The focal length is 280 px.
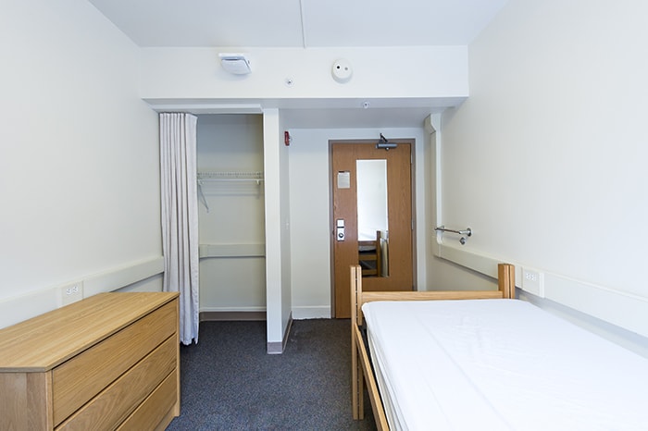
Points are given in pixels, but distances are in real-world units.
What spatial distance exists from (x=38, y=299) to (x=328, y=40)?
231 centimetres

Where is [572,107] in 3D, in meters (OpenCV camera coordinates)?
(1.15, -0.50, 1.29)

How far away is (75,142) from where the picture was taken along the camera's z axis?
61.4 inches

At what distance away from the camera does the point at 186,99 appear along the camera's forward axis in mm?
2170

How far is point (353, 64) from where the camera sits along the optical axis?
2.17m

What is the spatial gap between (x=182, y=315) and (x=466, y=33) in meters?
3.16

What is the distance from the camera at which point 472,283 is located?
2188mm

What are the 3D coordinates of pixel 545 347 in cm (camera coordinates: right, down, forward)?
(84, 50, 105)

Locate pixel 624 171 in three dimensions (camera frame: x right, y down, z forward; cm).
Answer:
(116, -17, 108)

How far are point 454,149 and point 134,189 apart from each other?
2.62 meters

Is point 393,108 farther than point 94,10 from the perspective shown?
Yes

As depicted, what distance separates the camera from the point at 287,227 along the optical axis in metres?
3.03

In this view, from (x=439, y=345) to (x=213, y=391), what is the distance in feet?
5.47

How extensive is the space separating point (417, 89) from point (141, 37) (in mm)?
2093

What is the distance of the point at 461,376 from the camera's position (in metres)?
0.87

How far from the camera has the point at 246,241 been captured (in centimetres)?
326

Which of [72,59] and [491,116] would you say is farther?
[491,116]

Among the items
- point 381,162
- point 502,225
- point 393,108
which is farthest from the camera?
point 381,162

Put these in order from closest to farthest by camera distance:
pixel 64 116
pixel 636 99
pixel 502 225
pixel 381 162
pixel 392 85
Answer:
pixel 636 99 < pixel 64 116 < pixel 502 225 < pixel 392 85 < pixel 381 162

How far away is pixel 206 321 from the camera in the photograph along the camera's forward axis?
3.24 m

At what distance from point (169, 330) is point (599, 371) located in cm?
192

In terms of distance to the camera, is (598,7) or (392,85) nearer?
(598,7)

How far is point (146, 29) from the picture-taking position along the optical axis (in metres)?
1.94
